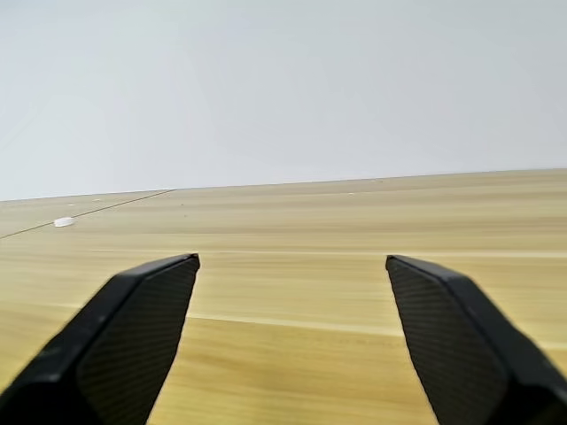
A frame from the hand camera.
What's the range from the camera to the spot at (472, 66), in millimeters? about 470 mm
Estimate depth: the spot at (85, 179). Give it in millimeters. about 683 mm
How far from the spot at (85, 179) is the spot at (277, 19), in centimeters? about 58.9 cm
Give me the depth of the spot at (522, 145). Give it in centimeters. about 49.9 cm
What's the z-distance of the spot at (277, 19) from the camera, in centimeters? about 49.4 cm
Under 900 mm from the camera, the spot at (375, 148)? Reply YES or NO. YES
